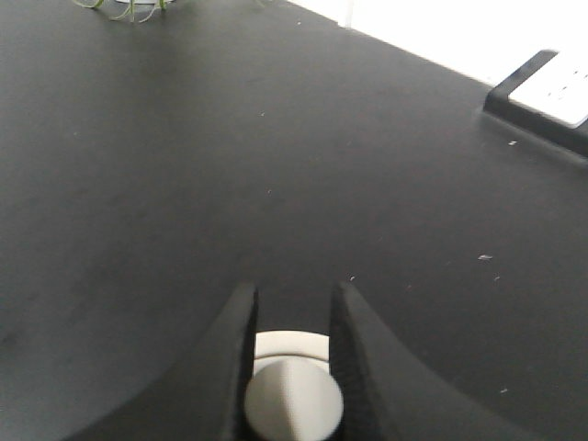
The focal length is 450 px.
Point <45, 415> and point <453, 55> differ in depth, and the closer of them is point <45, 415>.
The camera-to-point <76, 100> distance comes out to fifty-one centimetres.
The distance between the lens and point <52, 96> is fifty-two centimetres.
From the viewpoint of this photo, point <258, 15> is ninety-three centimetres away.
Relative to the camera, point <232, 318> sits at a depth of ten centimetres.
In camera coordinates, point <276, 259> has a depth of thirty-one centimetres.
